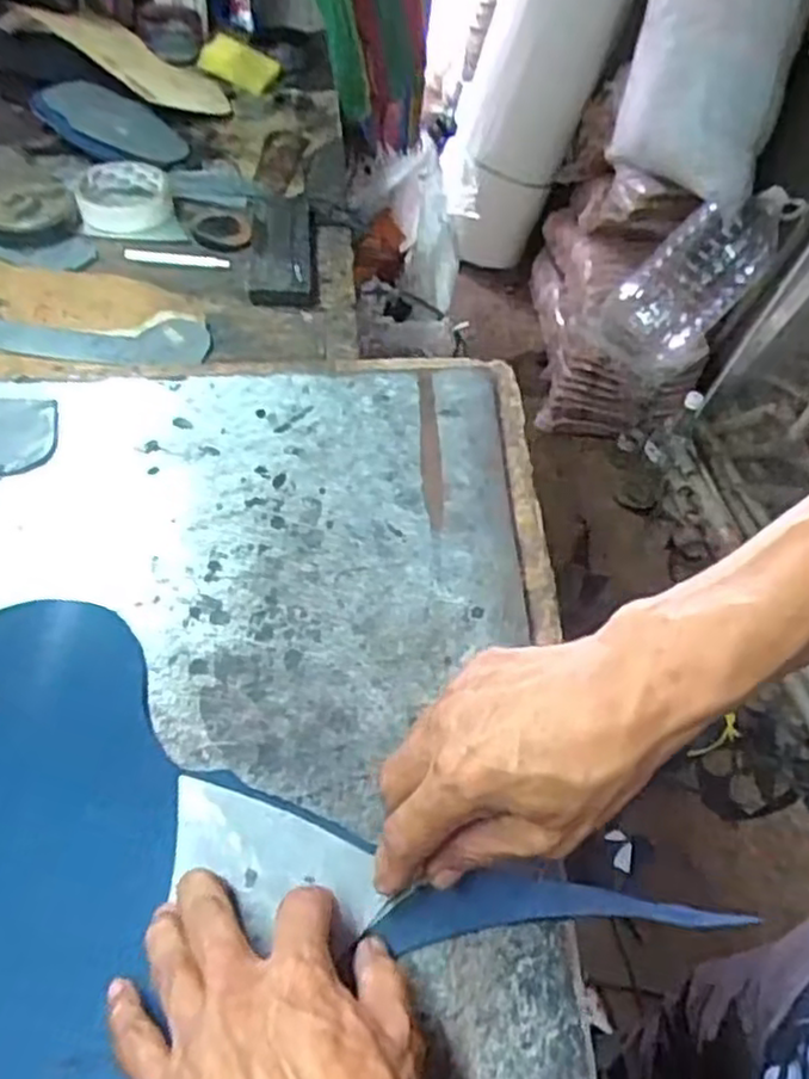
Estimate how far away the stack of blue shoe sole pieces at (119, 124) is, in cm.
86.9
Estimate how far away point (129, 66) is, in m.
0.91
